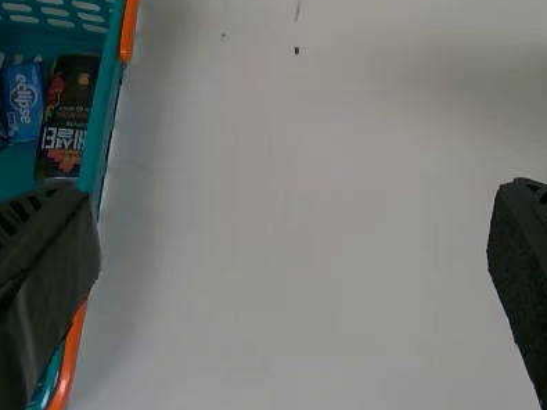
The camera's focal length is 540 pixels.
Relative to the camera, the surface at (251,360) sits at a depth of 38 cm.
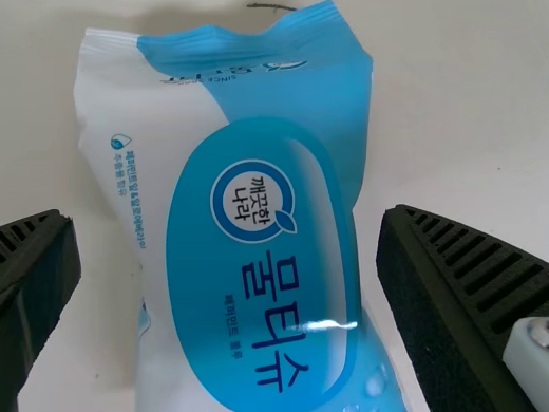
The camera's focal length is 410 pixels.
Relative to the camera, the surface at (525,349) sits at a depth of 7 cm.
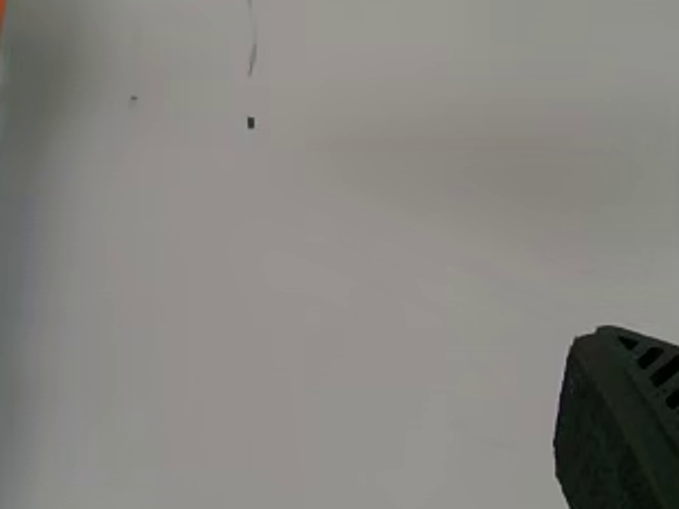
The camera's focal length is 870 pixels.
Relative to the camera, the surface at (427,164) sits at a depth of 44 cm.
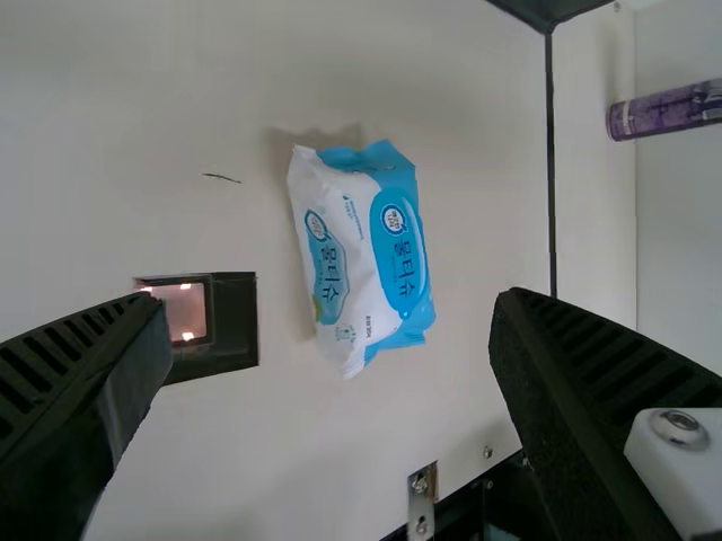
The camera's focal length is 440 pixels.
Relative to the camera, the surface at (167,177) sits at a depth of 24 cm.
